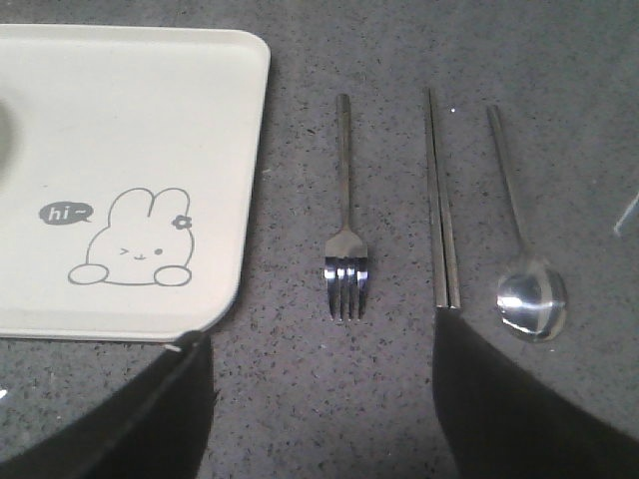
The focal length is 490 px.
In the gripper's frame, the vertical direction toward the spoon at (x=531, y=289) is down.
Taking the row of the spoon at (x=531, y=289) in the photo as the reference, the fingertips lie below it.
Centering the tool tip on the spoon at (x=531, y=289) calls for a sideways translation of 11.5 centimetres right.
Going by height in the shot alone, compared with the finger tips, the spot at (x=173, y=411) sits lower.
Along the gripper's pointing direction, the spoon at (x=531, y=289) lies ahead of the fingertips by 14.7 centimetres.
